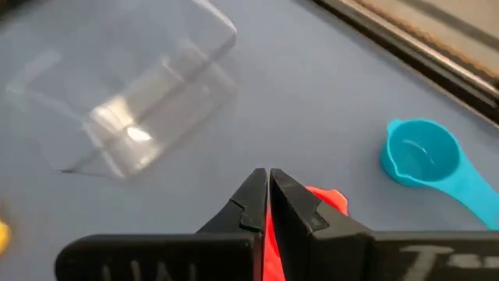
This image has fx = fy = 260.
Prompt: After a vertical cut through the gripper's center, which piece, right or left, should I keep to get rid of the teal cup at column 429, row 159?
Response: Left.

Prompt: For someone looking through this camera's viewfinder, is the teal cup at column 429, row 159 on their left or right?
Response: Right.

